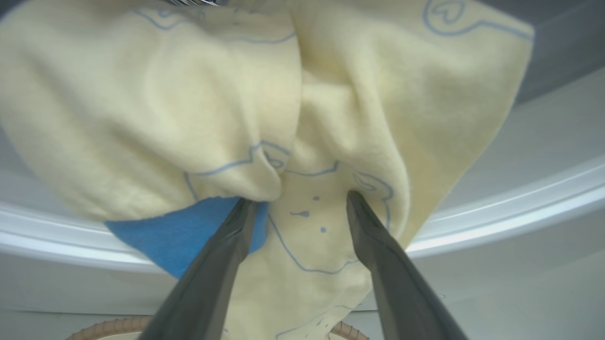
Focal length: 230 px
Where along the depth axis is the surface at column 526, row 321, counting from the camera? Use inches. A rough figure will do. Approximately 15 inches.
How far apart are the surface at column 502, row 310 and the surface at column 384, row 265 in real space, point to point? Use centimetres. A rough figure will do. Roughly 51 centimetres.
